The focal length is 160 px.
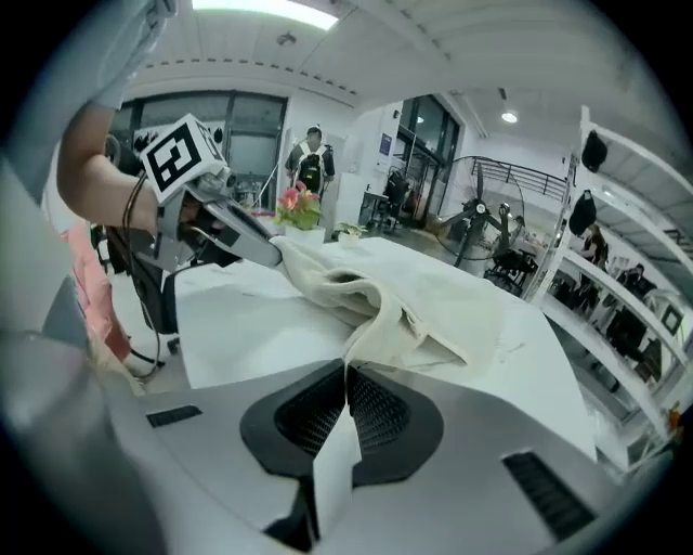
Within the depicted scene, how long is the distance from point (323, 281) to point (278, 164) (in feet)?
10.254

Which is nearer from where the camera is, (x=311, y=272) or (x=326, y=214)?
(x=311, y=272)

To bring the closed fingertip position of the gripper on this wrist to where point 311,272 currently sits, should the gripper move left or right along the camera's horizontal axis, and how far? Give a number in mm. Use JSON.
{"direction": "left", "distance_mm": 37}

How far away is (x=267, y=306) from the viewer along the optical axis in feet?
0.672

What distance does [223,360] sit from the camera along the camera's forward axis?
0.125m

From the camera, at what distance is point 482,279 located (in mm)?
491

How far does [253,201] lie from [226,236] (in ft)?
10.281

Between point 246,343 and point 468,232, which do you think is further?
point 468,232

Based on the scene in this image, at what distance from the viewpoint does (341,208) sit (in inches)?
107.82

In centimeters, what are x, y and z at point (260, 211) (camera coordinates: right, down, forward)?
(-153.4, -122.1, 255.4)

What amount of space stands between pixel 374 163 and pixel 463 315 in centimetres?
376.1

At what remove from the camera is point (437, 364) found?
165mm

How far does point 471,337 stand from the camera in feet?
0.714

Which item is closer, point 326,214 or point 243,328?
point 243,328

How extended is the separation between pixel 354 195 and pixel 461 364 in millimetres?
3065

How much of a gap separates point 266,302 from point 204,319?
0.083m

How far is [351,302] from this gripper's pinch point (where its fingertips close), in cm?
9.0

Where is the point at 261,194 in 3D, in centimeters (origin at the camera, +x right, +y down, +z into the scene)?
(-152.0, -153.1, 249.8)

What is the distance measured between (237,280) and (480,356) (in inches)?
15.32

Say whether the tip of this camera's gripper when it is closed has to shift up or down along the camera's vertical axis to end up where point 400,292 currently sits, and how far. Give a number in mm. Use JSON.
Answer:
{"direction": "up", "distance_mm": 32}

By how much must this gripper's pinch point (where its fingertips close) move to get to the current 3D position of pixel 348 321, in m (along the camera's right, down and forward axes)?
(0.007, -0.002, 0.099)

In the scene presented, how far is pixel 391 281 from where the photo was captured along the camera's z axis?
0.341 m

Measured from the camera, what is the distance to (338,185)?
256.8 cm

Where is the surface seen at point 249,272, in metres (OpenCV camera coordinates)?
(-0.176, -0.016, 0.268)

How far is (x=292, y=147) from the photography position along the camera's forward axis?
1895 mm

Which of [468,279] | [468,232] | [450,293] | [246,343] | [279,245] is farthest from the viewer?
[468,232]

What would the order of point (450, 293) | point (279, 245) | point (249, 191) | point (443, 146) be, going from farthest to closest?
1. point (443, 146)
2. point (249, 191)
3. point (450, 293)
4. point (279, 245)
